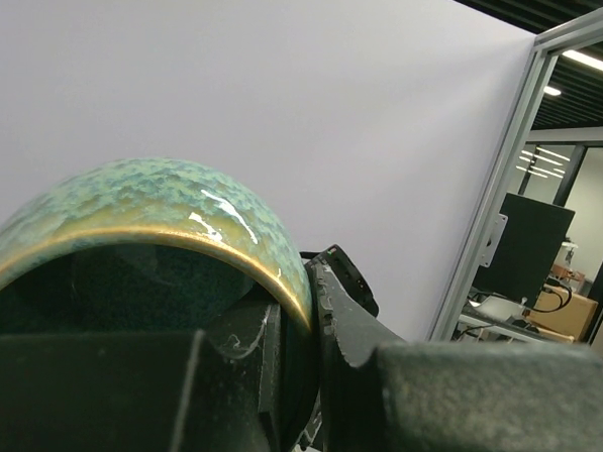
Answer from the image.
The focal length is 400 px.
> How far does the camera sit from point (267, 262)? I need it in mm. Roughly is fine.
Its depth is about 99 mm.
> Find which of point (257, 357) and point (413, 141) lies farther from the camera.
I'd go with point (413, 141).
> How far is point (438, 221) from me, looking through this camera? I need it in mm. Roughly is fine.
Estimated at 695 mm.
> How far is point (55, 200) from where the picture was taken? I need it in mm. Roughly is fine.
About 93 mm.
